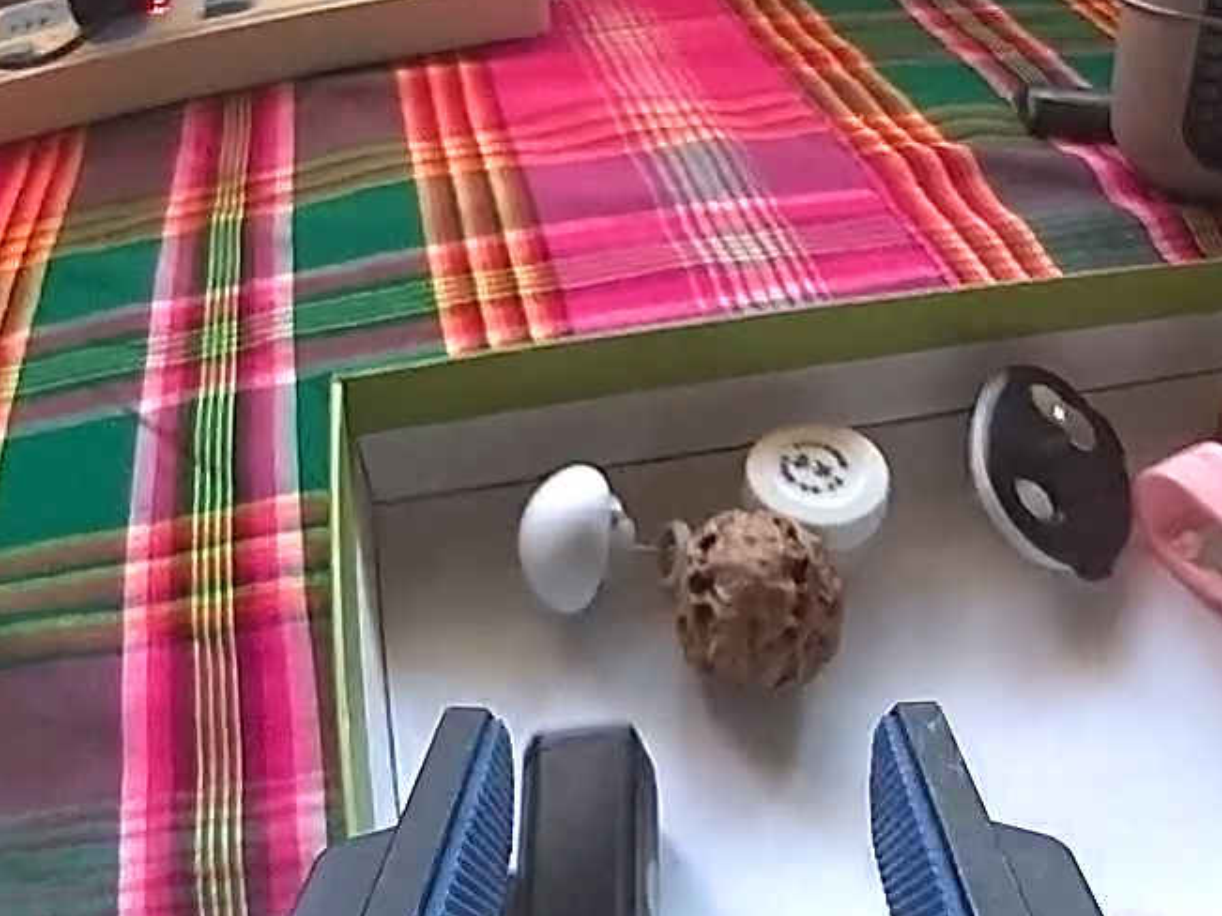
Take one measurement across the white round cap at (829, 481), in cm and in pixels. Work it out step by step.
Physical span ≈ 2.9 cm
Edges: (760, 437), (885, 517)
Apparent span = sqrt((885 - 760)^2 + (517 - 437)^2) = 148 px
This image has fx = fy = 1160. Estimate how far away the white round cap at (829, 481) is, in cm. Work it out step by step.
Distance from the camera = focal length * physical span / apparent span = 1160 * 2.9 / 148 = 22.7 cm
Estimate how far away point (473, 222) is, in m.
0.303
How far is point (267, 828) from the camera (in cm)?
18.2
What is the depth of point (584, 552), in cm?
19.9
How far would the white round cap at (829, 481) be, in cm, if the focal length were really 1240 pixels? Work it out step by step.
Distance from the camera = focal length * physical span / apparent span = 1240 * 2.9 / 148 = 24.3 cm
